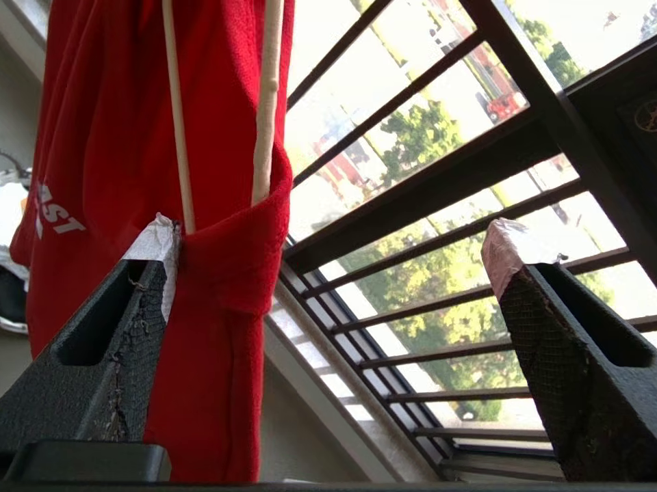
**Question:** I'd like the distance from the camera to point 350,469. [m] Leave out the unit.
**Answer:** 1.444

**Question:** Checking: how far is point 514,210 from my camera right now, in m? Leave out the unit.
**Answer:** 0.688

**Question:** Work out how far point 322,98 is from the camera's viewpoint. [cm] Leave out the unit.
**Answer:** 83.5

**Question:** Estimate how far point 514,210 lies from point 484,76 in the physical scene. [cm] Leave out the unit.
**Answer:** 20.4

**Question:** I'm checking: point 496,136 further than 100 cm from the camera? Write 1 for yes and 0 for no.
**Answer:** 0

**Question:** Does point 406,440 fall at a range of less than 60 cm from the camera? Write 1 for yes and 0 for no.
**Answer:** 0

